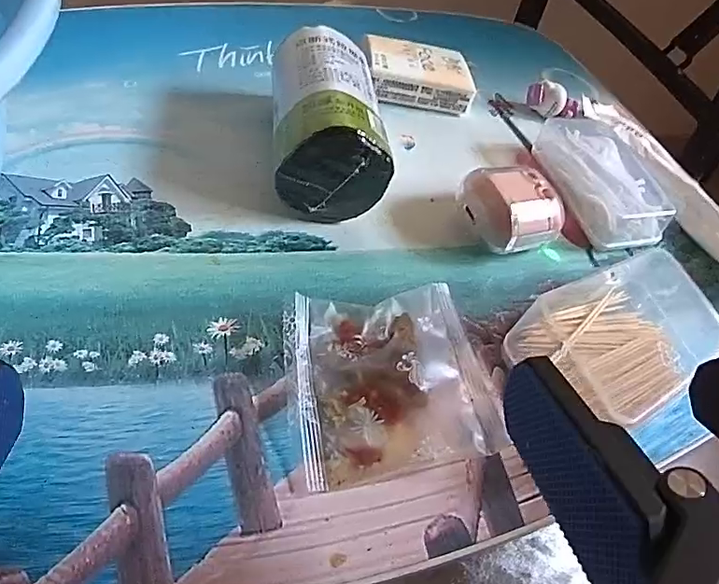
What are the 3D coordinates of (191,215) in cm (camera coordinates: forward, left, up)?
(22.8, 6.9, 3.1)

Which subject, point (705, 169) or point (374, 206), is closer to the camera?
point (374, 206)

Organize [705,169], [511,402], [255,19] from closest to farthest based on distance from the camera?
[511,402] < [255,19] < [705,169]

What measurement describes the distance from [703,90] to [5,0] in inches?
28.75

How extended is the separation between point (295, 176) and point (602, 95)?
0.29m

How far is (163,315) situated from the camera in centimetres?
19.6

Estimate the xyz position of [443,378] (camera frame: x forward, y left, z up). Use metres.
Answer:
(0.205, -0.030, -0.031)

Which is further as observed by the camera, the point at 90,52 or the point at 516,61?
the point at 516,61

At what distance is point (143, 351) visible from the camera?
0.608 ft

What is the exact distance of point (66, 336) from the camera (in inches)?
7.09

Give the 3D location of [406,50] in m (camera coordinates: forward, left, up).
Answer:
(0.314, -0.031, 0.138)

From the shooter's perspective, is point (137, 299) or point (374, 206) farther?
point (374, 206)

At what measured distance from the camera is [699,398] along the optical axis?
0.434 ft

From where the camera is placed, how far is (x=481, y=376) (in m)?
0.21

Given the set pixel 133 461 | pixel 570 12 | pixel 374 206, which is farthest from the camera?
pixel 570 12

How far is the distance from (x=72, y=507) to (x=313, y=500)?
0.236 feet

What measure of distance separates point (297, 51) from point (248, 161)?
5.6cm

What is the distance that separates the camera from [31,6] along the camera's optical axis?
135 mm

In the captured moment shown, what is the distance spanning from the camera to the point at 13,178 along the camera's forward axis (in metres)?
0.22

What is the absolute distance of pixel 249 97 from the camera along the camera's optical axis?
28.9 cm

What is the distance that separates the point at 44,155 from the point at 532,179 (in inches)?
8.90

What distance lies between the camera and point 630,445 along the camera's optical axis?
85mm

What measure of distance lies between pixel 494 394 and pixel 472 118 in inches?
7.16
